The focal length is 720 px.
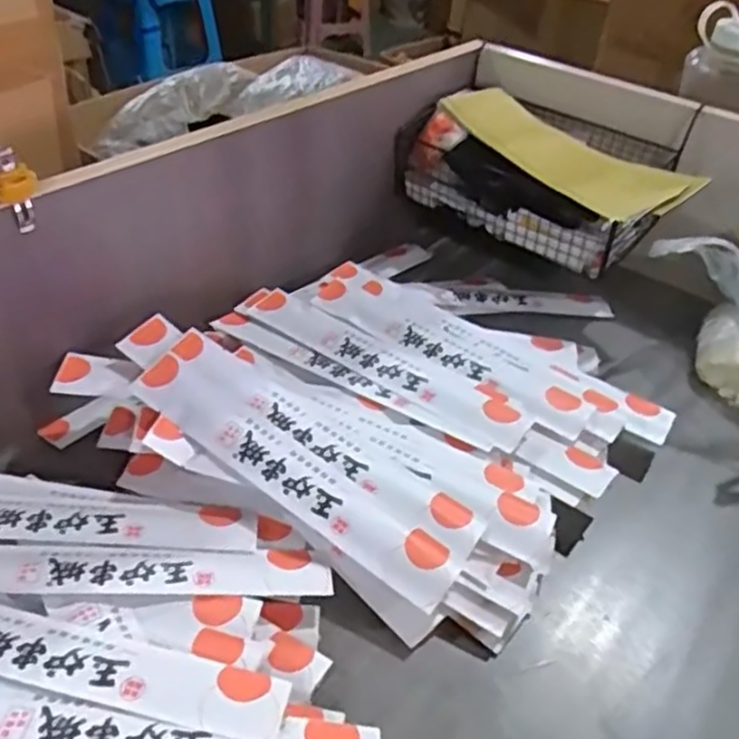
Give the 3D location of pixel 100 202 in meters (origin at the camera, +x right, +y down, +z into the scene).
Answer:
(-0.206, -0.128, 0.546)

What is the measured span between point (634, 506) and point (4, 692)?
463 mm

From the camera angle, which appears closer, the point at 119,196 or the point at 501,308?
the point at 119,196

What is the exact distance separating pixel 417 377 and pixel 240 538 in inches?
7.99

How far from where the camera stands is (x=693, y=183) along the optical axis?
678 millimetres

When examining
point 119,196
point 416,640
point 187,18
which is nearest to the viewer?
point 416,640

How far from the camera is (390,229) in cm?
87.4

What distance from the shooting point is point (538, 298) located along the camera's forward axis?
79.1 centimetres

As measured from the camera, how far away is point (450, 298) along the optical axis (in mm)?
771

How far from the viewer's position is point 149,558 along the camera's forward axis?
474 mm

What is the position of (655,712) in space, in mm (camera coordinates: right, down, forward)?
(183, 220, 459)

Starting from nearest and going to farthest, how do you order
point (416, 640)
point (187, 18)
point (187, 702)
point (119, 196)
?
point (187, 702) → point (416, 640) → point (119, 196) → point (187, 18)

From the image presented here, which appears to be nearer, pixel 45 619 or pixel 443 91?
pixel 45 619

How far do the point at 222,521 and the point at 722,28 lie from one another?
73.7 centimetres

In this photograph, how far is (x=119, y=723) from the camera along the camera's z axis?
14.88 inches

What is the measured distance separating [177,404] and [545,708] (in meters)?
0.332

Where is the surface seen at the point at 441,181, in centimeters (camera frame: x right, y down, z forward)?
(8.0, -21.0, 79.8)

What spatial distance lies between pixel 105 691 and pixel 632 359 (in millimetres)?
567

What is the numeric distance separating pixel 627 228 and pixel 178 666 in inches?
23.26

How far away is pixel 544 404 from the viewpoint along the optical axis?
1.982 feet

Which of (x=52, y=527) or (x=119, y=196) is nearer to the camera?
(x=52, y=527)

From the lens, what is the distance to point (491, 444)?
0.559m

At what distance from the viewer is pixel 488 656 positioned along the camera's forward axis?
1.566ft
